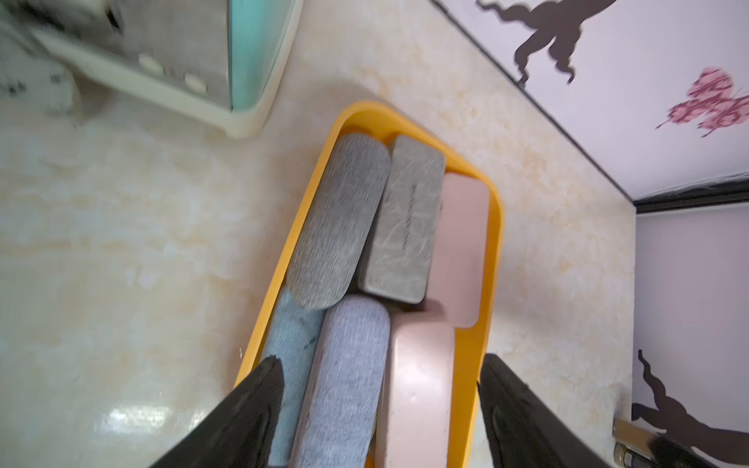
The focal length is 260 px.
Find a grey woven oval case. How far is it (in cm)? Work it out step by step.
Location: (336, 226)
Endpoints: (306, 308), (369, 137)
Apparent size = √((369 − 306)² + (308 − 137)²) = 182 px
Real size ≈ 15.7 cm
Depth = focal length × real size / apparent size = 260 × 15.7 / 182 = 22.4 cm
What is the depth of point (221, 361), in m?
0.239
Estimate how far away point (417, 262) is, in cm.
26.2
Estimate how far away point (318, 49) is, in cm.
31.6
